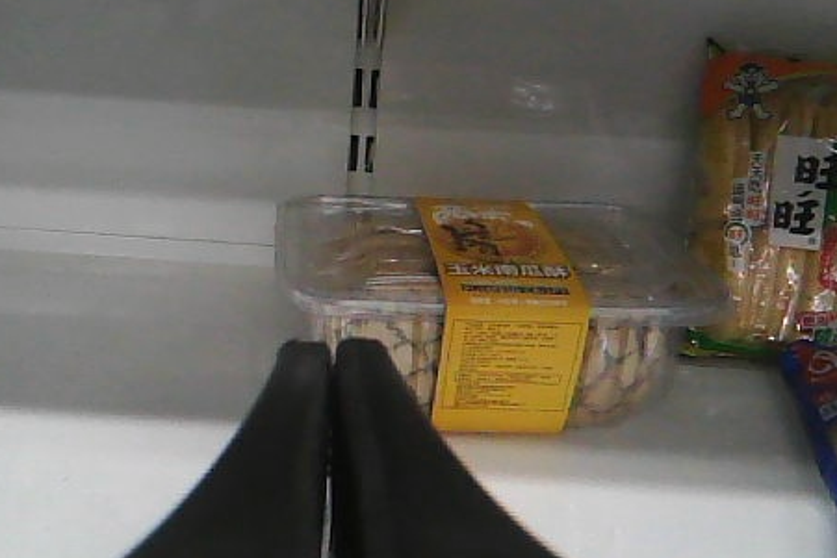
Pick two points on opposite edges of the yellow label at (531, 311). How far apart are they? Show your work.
Actual span ≈ 7.2 cm
Endpoints: (444, 318), (588, 307)
Span in pixels = √((588 - 444)² + (318 - 307)²) = 144 px
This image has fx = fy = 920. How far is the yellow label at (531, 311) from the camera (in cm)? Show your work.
Distance = focal length × actual span / span in pixels = 920 × 7.2 / 144 = 46.0 cm
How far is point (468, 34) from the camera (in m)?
0.626
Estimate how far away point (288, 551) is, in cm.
7.1
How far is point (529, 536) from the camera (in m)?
0.075
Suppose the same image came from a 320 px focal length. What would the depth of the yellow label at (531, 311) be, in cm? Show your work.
Distance = focal length × actual span / span in pixels = 320 × 7.2 / 144 = 16.0 cm
